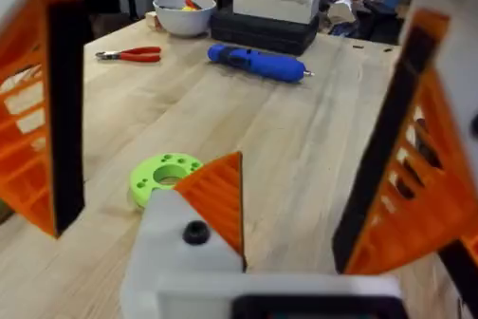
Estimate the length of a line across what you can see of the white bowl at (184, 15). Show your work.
Physical size ≈ 12.7 cm
Edges: (156, 16), (211, 16)
Size in pixels = 211 − 156 = 55 px
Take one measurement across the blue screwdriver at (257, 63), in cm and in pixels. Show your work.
Physical size ≈ 4.5 cm
Edges: (255, 74), (261, 51)
Size in pixels = √((261 − 255)² + (74 − 51)²) = 24 px
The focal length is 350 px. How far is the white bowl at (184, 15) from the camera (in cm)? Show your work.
Depth = focal length × physical size ÷ size in pixels = 350 × 12.7 ÷ 55 = 80.8 cm
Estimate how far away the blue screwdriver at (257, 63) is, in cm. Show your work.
Depth = focal length × physical size ÷ size in pixels = 350 × 4.5 ÷ 24 = 65.6 cm
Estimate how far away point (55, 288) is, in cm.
30.3
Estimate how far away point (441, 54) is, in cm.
10.3
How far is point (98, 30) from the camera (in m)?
2.431
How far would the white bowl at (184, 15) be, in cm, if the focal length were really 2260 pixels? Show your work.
Depth = focal length × physical size ÷ size in pixels = 2260 × 12.7 ÷ 55 = 521.9 cm
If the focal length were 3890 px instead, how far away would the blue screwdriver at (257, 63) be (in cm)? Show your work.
Depth = focal length × physical size ÷ size in pixels = 3890 × 4.5 ÷ 24 = 729.4 cm
